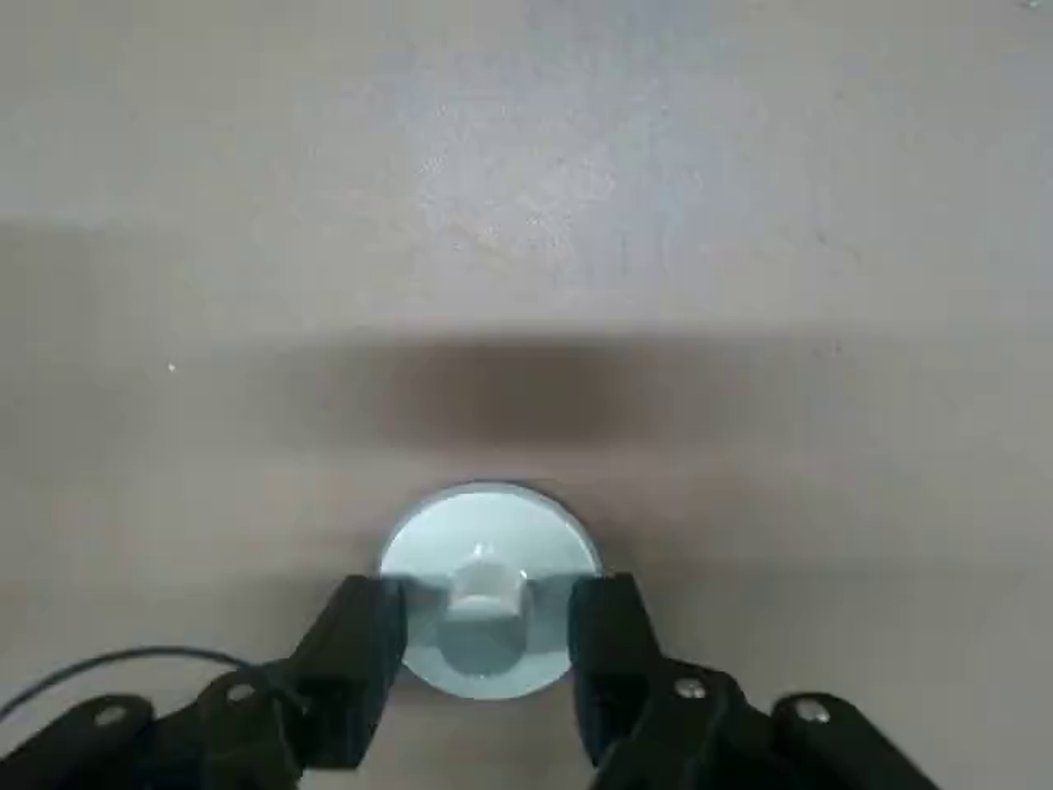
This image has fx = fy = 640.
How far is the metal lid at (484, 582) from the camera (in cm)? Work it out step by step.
Physical size ≈ 5.9 cm
Endpoints: (449, 691), (516, 486)
Size in pixels = sqrt((516 - 449)^2 + (691 - 486)^2) = 216 px
Distance = focal length * physical size / size in pixels = 640 * 5.9 / 216 = 17.5 cm
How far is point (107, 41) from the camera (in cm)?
15.5
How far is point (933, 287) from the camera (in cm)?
16.0
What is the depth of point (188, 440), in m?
0.171
